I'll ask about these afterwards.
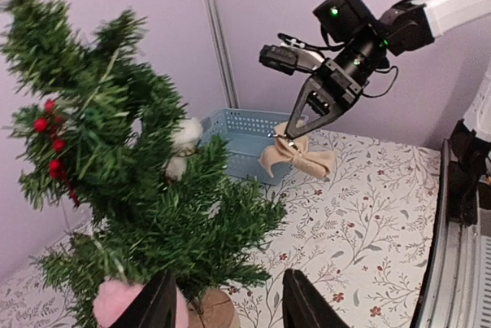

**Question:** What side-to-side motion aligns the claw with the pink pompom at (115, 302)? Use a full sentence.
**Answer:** The left/right gap between the gripper fingers and the pink pompom at (115, 302) measures 2.7 in left.

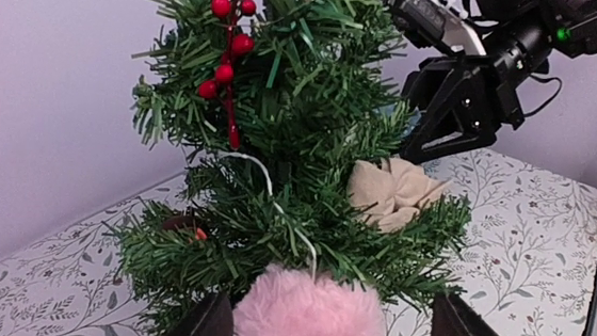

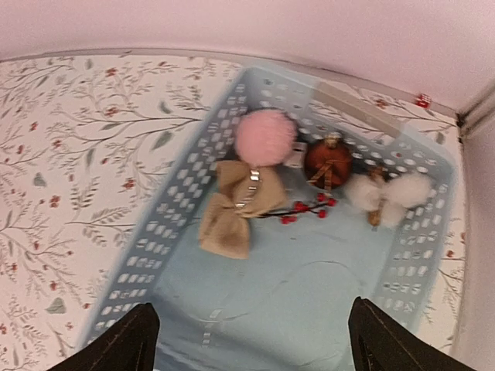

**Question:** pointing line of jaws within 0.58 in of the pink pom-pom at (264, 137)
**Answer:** Nope.

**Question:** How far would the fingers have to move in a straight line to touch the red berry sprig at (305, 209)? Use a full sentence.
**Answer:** The red berry sprig at (305, 209) is located 6.5 in from the end effector's fingertips.

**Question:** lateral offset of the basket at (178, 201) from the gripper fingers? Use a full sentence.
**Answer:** Centering the tool tip on the basket at (178, 201) calls for a sideways translation of 2.2 in left.

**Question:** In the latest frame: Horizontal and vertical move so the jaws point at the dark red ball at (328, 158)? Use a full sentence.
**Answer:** The lateral and vertical move bringing the gripper in line with the dark red ball at (328, 158) is 2.8 in right and 0.4 in up.

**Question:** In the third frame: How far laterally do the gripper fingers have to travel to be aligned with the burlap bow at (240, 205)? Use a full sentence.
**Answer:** For the fingers to line up with the burlap bow at (240, 205), the hand should shift 0.3 in left.

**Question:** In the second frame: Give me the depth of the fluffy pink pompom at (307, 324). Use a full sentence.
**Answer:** The camera sees the fluffy pink pompom at (307, 324) at a depth of 4.8 in.

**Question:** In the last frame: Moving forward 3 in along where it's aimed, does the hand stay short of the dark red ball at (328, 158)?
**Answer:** Yep.

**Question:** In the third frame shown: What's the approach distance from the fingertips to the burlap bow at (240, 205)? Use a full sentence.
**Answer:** The forward distance from the fingertips along the approach axis to the burlap bow at (240, 205) is 5.6 in.

